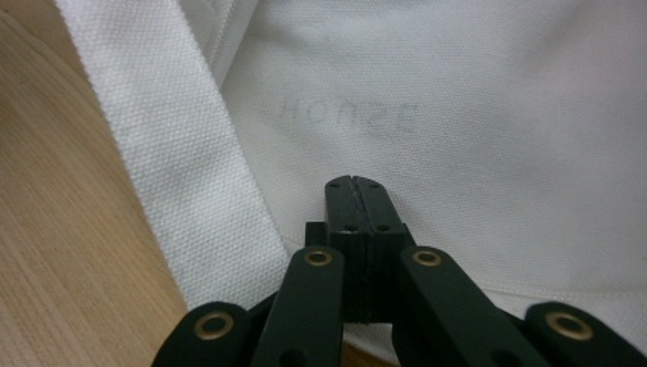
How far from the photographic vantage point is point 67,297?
0.328ft

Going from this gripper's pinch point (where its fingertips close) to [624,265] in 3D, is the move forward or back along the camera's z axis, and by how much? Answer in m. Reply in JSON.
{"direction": "back", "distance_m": 0.019}

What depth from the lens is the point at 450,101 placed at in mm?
108

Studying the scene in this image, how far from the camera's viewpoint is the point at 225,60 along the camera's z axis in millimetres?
122

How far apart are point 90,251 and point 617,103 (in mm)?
172

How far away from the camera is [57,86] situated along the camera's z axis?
0.486 feet

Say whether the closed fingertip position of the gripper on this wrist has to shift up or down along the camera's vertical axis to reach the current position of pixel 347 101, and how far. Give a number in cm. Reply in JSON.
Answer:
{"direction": "up", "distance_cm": 3.6}

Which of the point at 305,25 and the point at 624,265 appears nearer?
the point at 624,265

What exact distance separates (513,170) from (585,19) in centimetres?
5.6

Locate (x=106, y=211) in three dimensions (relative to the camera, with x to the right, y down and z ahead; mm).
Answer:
(-76, 10, 116)

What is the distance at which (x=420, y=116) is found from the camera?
112 mm

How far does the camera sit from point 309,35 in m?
0.127

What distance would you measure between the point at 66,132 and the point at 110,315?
0.082m

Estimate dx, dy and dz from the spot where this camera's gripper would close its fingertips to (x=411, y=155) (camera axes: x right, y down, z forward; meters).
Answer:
(0.021, -0.016, 0.000)

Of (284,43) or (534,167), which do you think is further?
(284,43)

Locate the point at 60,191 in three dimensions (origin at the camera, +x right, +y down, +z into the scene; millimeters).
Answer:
(-95, 3, 119)

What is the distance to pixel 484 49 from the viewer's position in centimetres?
10.5

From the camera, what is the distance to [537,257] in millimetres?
100

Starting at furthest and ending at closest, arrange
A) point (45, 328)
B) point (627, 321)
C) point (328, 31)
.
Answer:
point (328, 31) > point (45, 328) > point (627, 321)

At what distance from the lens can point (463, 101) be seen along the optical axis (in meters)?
0.107

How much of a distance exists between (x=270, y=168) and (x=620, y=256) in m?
0.111

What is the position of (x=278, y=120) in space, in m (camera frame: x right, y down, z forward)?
(-0.017, -0.024, 0.129)

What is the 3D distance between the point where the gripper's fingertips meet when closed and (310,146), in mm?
27

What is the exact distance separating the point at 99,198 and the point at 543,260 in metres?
0.149

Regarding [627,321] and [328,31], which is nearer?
[627,321]

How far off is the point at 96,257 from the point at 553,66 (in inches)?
6.25

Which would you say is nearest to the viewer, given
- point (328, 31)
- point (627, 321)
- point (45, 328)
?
point (627, 321)
